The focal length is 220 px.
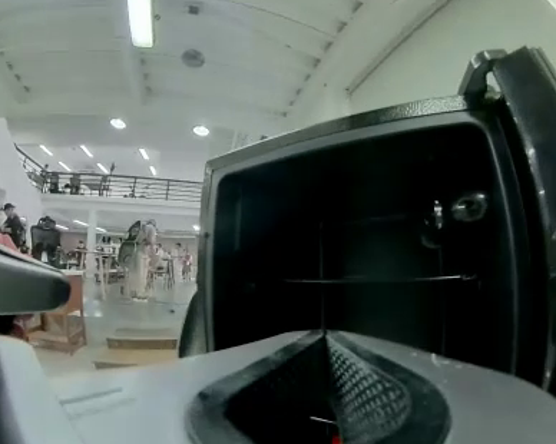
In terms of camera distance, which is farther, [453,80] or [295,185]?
[453,80]

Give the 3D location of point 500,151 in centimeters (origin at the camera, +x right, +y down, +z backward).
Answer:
(17.8, -6.1, -11.4)

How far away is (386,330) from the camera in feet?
1.339

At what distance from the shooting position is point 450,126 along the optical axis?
0.469 feet

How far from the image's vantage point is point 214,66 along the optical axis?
2.006 m

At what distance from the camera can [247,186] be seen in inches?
12.38

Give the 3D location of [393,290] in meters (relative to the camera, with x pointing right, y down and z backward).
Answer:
(0.247, 0.151, -0.412)

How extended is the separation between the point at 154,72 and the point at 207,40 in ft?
2.554

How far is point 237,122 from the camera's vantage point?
2680mm

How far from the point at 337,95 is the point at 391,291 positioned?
2.035m

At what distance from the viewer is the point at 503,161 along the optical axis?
112 mm

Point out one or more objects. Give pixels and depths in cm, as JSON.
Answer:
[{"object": "fridge", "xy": [336, 238], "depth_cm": 49.7}]

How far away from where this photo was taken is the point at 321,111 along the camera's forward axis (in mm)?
2000

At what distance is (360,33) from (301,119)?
1.248 meters

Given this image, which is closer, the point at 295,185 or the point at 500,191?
the point at 500,191

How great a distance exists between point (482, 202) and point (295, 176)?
0.699 ft

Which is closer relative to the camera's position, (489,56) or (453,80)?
(489,56)

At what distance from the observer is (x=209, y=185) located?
0.988ft
